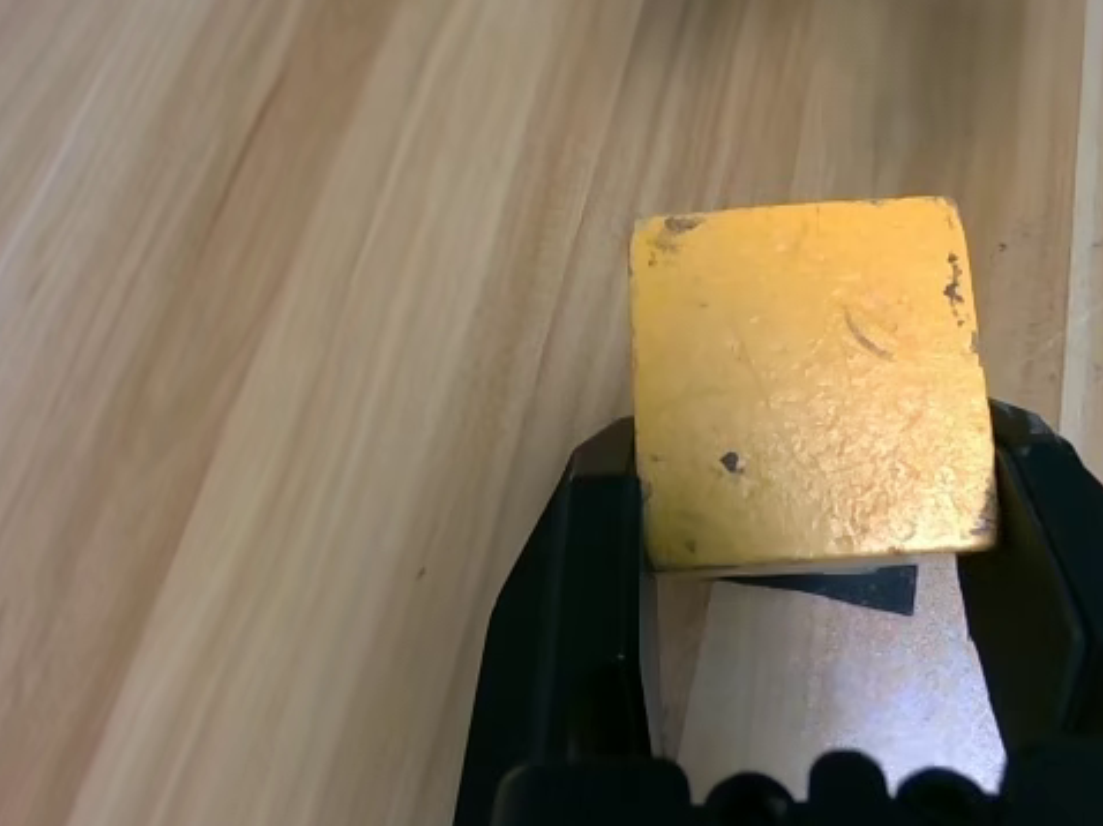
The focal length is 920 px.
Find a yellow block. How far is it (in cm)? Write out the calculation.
Location: (811, 407)
Endpoints: (636, 396), (981, 375)
Span in the image = √((981 − 636)² + (396 − 375)²) = 346 px
True span ≈ 4.3 cm
Depth = focal length × true span ÷ span in the image = 920 × 4.3 ÷ 346 = 11.4 cm
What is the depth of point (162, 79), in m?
0.29
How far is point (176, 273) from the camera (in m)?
0.27
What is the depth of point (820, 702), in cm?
21.7
